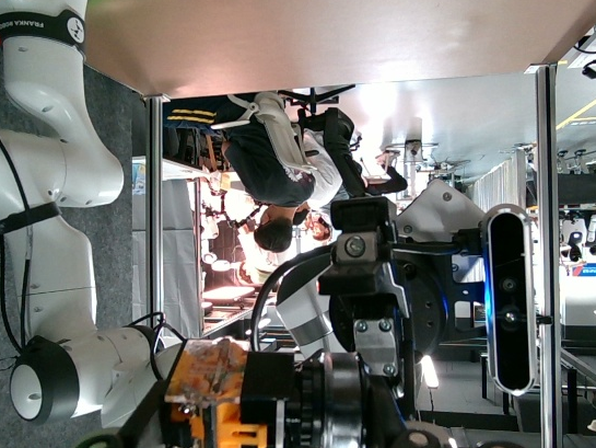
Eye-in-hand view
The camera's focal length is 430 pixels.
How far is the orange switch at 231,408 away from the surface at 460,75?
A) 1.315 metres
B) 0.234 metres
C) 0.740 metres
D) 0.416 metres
A
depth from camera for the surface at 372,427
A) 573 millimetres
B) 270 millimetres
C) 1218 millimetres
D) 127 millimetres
D
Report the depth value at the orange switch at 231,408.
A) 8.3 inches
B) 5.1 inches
B
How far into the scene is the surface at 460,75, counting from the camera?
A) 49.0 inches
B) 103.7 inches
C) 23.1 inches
A
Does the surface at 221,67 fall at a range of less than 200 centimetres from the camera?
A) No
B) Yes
B
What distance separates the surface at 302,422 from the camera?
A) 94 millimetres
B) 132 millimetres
B
